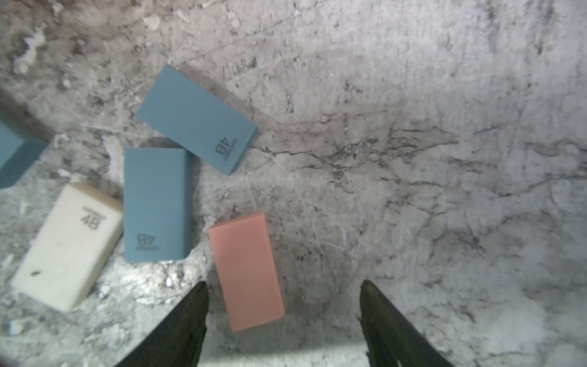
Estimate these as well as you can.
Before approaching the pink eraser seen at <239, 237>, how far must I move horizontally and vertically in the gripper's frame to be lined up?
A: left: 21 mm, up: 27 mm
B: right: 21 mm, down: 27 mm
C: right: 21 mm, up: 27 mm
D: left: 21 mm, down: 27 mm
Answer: A
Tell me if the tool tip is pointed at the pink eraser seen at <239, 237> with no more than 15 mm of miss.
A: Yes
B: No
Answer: B
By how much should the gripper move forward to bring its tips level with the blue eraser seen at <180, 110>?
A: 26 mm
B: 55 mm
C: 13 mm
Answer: A
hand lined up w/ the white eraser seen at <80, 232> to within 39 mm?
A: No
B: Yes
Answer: A
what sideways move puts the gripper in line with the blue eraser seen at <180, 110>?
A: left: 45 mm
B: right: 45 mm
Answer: A
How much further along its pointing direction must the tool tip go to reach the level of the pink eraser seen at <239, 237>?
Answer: 6 mm
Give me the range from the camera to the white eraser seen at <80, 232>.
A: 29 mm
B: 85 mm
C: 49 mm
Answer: B
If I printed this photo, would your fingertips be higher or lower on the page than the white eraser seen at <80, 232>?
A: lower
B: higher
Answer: A
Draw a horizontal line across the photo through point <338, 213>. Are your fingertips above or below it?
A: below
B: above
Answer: A
